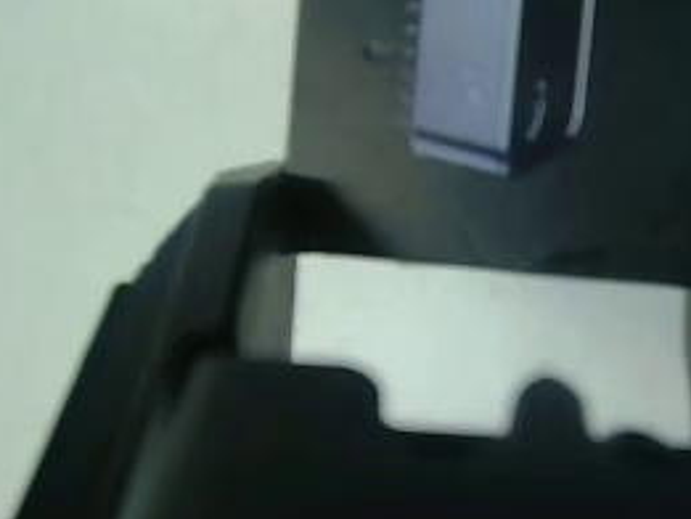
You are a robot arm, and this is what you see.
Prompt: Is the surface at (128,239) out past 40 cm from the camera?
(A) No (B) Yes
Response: (A)

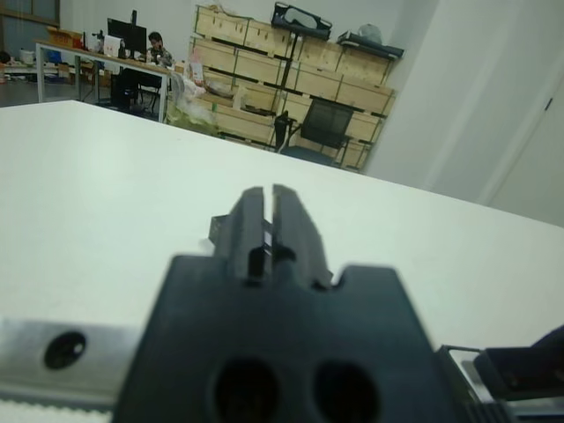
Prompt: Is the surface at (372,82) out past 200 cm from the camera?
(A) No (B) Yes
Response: (B)

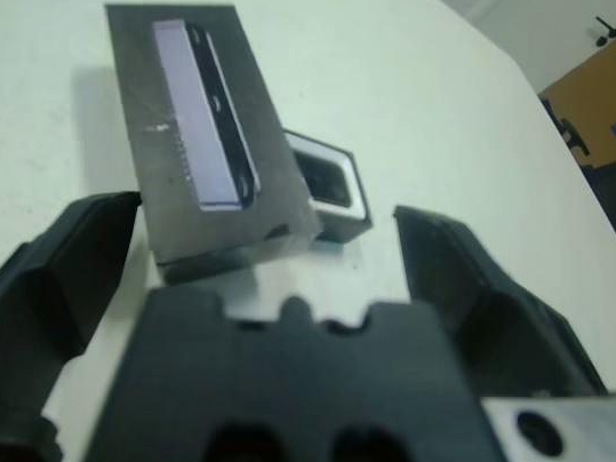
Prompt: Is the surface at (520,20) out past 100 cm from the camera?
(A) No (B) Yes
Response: (B)

